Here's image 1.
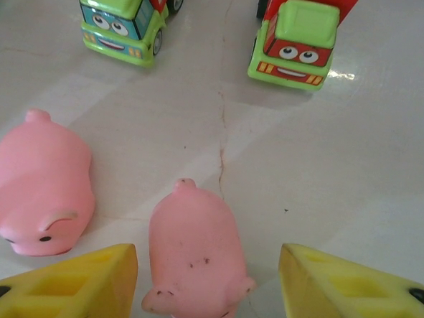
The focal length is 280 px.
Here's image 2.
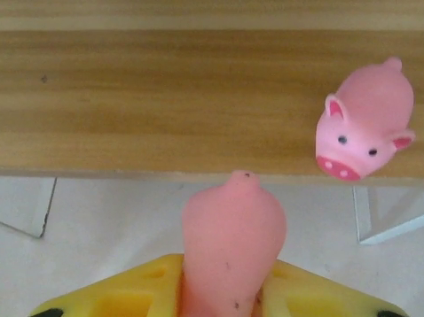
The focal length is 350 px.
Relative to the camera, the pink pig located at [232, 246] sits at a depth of 3.0 inches.
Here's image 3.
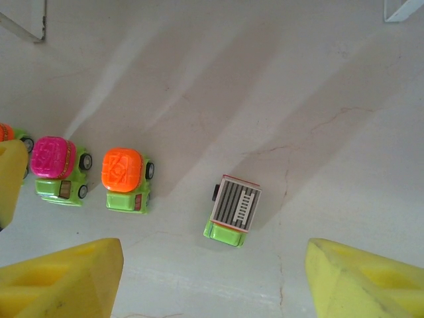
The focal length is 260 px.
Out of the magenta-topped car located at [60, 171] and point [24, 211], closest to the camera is the magenta-topped car located at [60, 171].
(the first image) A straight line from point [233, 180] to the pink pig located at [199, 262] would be 1.5 inches long.
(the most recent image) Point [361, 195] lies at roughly 7.5 inches from the camera.
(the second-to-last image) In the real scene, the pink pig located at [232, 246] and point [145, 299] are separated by 0.8 inches, point to point.
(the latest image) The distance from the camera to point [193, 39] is 8.1 inches.
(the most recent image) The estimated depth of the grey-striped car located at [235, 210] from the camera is 6.4 inches.
